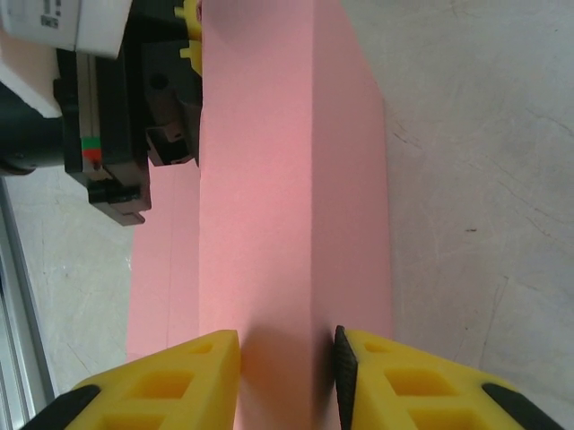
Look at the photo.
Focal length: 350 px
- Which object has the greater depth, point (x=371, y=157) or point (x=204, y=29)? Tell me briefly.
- Farther: point (x=371, y=157)
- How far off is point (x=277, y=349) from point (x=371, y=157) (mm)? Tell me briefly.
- ~96 millimeters
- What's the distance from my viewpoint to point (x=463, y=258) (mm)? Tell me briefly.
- 158 millimeters or so.
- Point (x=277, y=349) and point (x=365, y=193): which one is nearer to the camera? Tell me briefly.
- Should be point (x=277, y=349).
